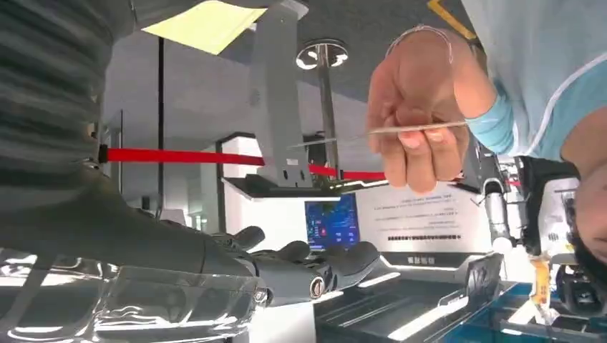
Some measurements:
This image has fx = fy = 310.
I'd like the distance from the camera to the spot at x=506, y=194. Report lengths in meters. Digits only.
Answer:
1.66
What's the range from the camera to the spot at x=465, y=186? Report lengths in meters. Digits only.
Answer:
3.22
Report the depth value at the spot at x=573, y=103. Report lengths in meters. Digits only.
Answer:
0.55
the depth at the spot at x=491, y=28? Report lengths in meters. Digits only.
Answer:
0.65
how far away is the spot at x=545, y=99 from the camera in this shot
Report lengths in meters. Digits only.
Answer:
0.57
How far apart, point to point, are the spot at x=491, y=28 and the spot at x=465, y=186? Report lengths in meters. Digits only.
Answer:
2.91
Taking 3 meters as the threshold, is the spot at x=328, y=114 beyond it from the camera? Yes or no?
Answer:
no
